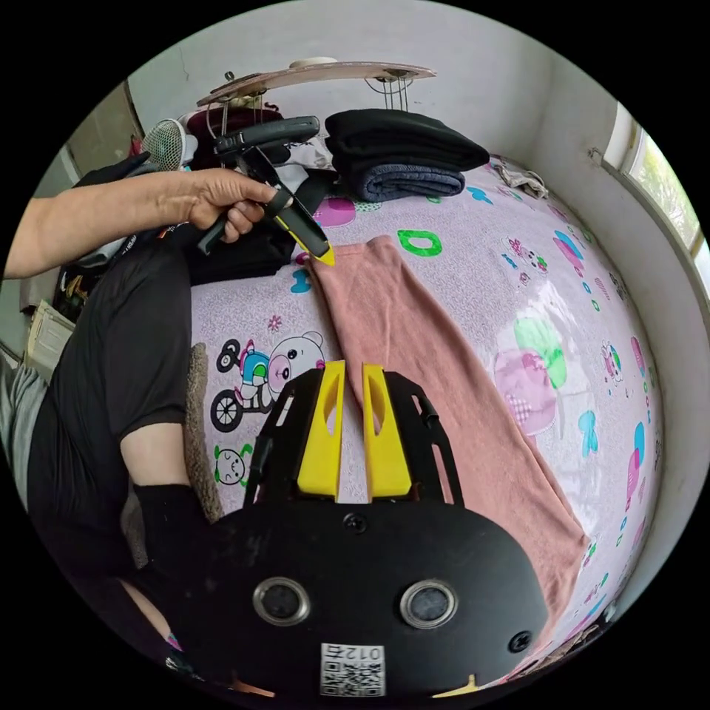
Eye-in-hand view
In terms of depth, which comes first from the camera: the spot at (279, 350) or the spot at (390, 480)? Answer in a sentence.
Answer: Between the spot at (279, 350) and the spot at (390, 480), the one that comes first in depth is the spot at (390, 480).
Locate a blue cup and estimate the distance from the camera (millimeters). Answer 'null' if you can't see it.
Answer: null
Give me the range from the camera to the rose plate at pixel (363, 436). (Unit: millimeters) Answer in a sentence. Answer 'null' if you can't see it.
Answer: null
